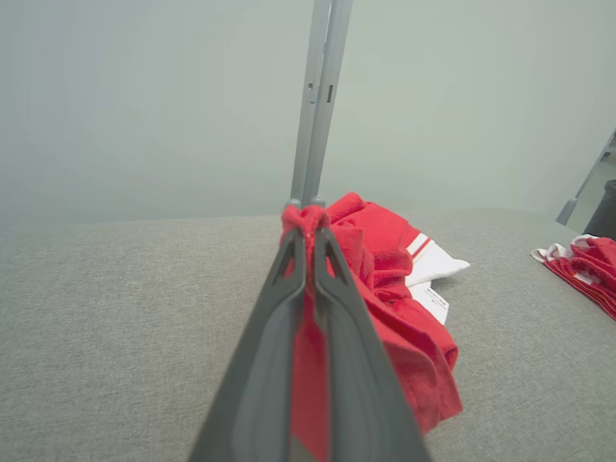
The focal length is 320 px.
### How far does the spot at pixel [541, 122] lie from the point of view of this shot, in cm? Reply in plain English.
The distance between the lens and the spot at pixel [541, 122] is 86.8 centimetres.

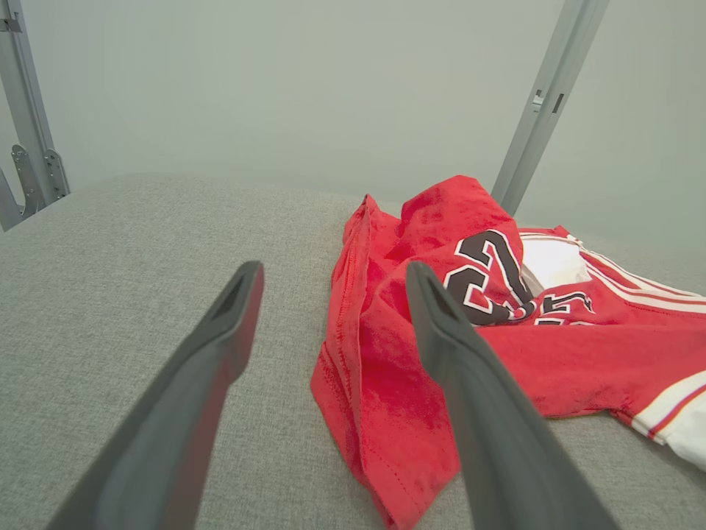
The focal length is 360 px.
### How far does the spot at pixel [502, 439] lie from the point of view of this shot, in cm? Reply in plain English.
The distance between the lens and the spot at pixel [502, 439] is 6.4 centimetres.

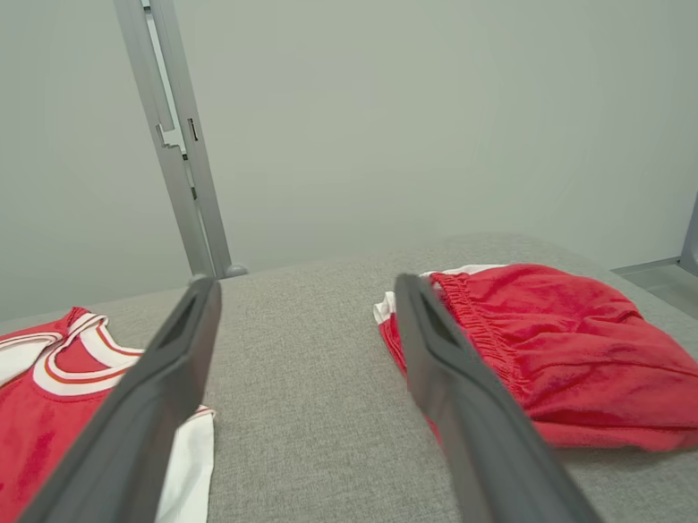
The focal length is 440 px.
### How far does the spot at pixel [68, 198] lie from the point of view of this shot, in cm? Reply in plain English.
The distance between the lens and the spot at pixel [68, 198] is 64.8 centimetres.

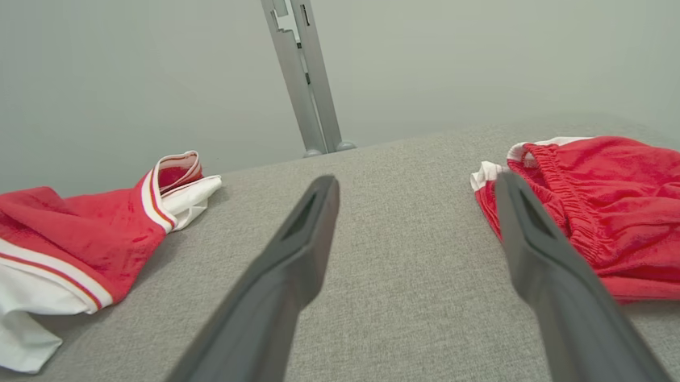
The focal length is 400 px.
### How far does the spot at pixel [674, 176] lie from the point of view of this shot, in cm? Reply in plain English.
The distance between the lens and the spot at pixel [674, 176] is 25.7 centimetres.

